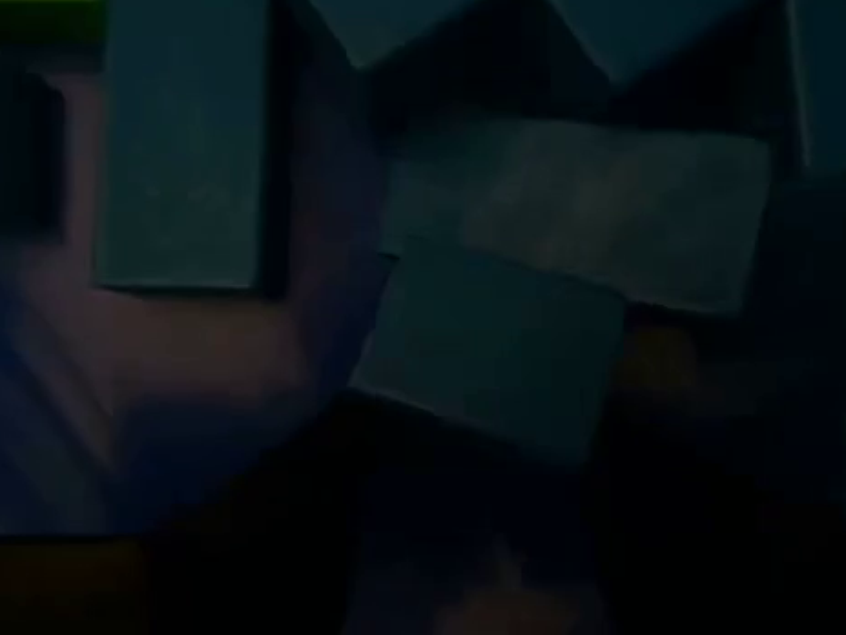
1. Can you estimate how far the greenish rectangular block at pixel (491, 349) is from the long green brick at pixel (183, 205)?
That's roughly 5.3 centimetres.
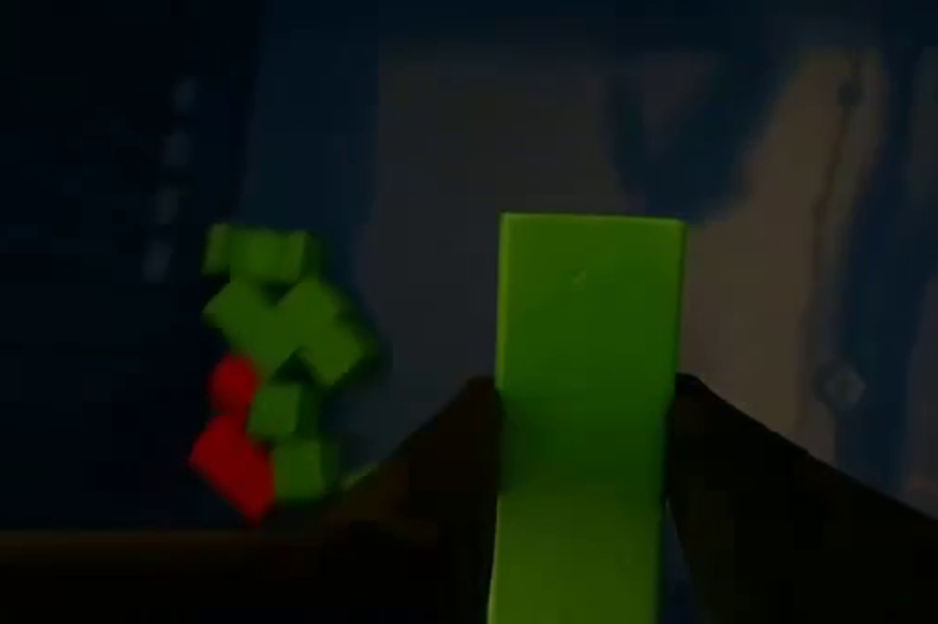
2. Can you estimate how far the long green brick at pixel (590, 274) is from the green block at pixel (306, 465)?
That's roughly 28.2 centimetres.
